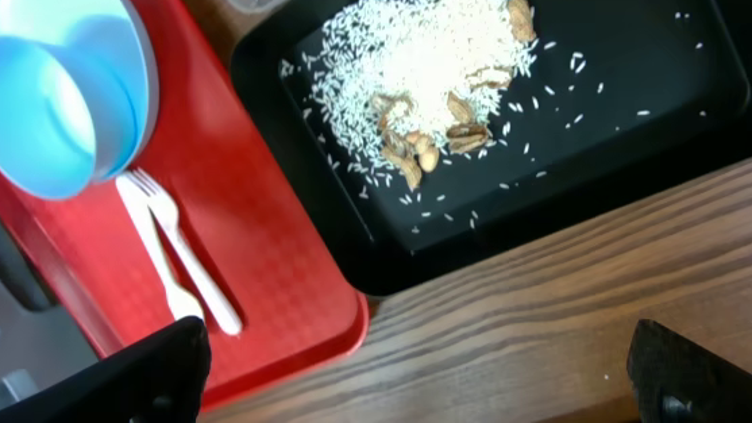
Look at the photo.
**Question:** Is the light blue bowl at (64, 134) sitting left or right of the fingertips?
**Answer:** Left.

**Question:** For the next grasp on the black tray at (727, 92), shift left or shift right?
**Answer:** Right.

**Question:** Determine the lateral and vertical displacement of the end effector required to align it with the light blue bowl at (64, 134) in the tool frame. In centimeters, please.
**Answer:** Left 30.1 cm / down 4.7 cm.

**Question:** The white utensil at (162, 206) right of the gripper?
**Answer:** No.

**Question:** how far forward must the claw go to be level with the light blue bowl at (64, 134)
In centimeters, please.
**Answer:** 27.5 cm.

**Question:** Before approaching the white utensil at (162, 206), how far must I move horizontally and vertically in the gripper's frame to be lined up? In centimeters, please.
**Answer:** Left 21.2 cm / down 9.8 cm.

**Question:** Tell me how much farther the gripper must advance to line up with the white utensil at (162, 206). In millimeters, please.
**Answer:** 243 mm.

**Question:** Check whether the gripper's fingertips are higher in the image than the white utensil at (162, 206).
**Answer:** No.

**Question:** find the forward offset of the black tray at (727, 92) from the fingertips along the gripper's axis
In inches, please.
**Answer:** 6.4 in.

